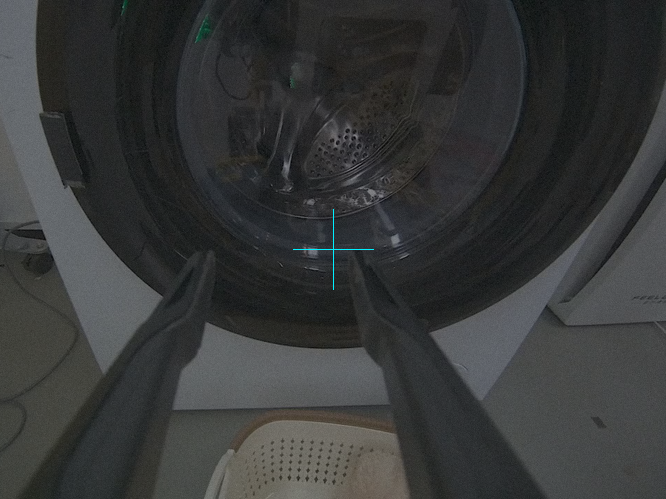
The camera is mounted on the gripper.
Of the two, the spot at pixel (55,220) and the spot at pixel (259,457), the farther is the spot at pixel (259,457).
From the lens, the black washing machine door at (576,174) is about 32.3 centimetres away.
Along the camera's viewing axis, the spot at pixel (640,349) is 80.5 centimetres out.
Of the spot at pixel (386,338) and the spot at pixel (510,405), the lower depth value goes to the spot at pixel (386,338).
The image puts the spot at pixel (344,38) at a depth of 29.7 centimetres.
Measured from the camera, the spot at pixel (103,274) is 35.6 centimetres away.
